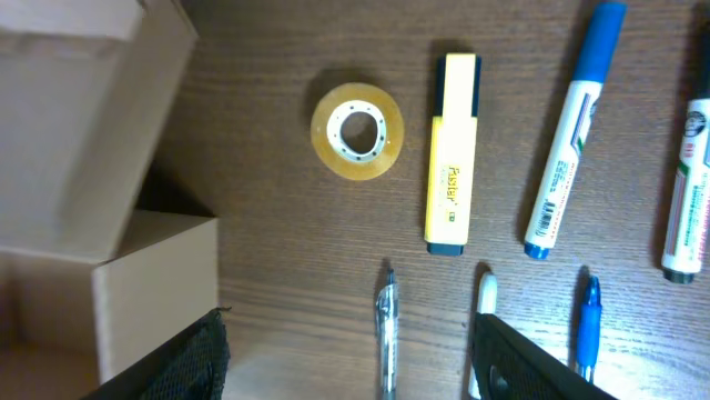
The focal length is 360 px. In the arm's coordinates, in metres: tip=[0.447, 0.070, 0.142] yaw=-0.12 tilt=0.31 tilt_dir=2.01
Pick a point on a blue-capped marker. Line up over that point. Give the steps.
Blue-capped marker: at (607, 20)
Where the gripper would land: (390, 216)
Error right in the picture ≈ 0.111 m
Error up in the picture ≈ 0.111 m
Picture right, in the arm's axes = (cos(yaw), sin(yaw)) = (cos(-0.12), sin(-0.12)) = (0.993, -0.120)
Picture up, in the arm's axes = (-sin(yaw), cos(yaw)) = (0.120, 0.993)
Move = error right × picture right + error up × picture up = 0.111 × (0.993, -0.120) + 0.111 × (0.120, 0.993) = (0.124, 0.097) m
Target = tip + move = (0.447, 0.070) + (0.124, 0.097) = (0.571, 0.167) m
Distance to move = √(0.124² + 0.097²) = 0.157 m
Lined up already (within 0.02 m)? 0.157 ≥ 0.02, so no
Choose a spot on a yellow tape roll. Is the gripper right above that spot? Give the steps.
Yellow tape roll: at (353, 98)
Where the gripper would land: (390, 216)
Error right in the picture ≈ -0.021 m
Error up in the picture ≈ 0.073 m
Picture right, in the arm's axes = (cos(yaw), sin(yaw)) = (cos(-0.12), sin(-0.12)) = (0.993, -0.120)
Picture up, in the arm's axes = (-sin(yaw), cos(yaw)) = (0.120, 0.993)
Move = error right × picture right + error up × picture up = -0.021 × (0.993, -0.120) + 0.073 × (0.120, 0.993) = (-0.012, 0.075) m
Target = tip + move = (0.447, 0.070) + (-0.012, 0.075) = (0.435, 0.145) m
Distance to move = √((-0.012)² + 0.075²) = 0.076 m
Lined up (within 0.02 m)? 0.076 ≥ 0.02, so no
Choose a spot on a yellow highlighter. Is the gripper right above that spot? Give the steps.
Yellow highlighter: at (455, 122)
Where the gripper would land: (390, 216)
Error right in the picture ≈ 0.037 m
Error up in the picture ≈ 0.060 m
Picture right, in the arm's axes = (cos(yaw), sin(yaw)) = (cos(-0.12), sin(-0.12)) = (0.993, -0.120)
Picture up, in the arm's axes = (-sin(yaw), cos(yaw)) = (0.120, 0.993)
Move = error right × picture right + error up × picture up = 0.037 × (0.993, -0.120) + 0.060 × (0.120, 0.993) = (0.044, 0.055) m
Target = tip + move = (0.447, 0.070) + (0.044, 0.055) = (0.491, 0.125) m
Distance to move = √(0.044² + 0.055²) = 0.070 m
Lined up (within 0.02 m)? 0.070 ≥ 0.02, so no
